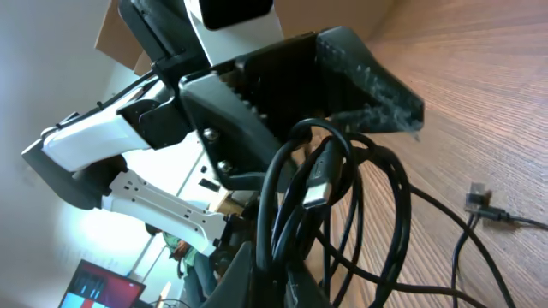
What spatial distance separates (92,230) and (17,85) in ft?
4.751

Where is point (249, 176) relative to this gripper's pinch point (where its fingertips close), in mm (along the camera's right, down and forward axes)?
(-11, -23, 45)

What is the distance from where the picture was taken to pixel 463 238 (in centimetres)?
28.0

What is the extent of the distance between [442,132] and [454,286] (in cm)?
20.5

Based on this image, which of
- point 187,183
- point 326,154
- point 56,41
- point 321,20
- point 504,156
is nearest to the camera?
point 326,154

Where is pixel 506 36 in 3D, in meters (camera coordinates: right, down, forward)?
(0.315, -0.157, 0.368)

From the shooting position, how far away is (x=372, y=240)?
395 millimetres

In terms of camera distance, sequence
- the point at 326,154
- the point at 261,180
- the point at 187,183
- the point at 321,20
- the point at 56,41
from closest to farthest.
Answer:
the point at 326,154
the point at 261,180
the point at 321,20
the point at 56,41
the point at 187,183

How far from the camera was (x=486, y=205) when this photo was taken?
27.6cm

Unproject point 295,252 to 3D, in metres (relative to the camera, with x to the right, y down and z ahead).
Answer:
(0.007, 0.029, 0.082)

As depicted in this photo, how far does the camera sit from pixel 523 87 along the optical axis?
308 mm

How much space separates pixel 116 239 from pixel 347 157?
3.263m

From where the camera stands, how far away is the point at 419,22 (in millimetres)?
607

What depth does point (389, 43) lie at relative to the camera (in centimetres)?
69.5

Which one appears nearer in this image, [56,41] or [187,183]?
[56,41]

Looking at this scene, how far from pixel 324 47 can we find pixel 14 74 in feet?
9.290

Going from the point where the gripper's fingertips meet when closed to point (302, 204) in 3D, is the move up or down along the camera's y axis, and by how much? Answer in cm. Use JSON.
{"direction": "up", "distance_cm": 1.9}

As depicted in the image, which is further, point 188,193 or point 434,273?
point 188,193

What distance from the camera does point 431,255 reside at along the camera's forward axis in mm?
301

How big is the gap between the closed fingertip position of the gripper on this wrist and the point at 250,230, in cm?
41.3

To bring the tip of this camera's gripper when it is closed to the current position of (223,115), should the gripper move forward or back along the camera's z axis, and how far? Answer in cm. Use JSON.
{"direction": "forward", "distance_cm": 2.9}

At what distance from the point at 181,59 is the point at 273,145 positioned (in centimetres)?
15.9

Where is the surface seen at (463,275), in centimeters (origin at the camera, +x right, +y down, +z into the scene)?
(18.4, 11.7, 26.2)

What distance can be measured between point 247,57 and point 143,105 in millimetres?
148

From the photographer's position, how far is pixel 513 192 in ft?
0.857

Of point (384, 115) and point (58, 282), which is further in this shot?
point (58, 282)

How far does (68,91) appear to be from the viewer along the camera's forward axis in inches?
86.10
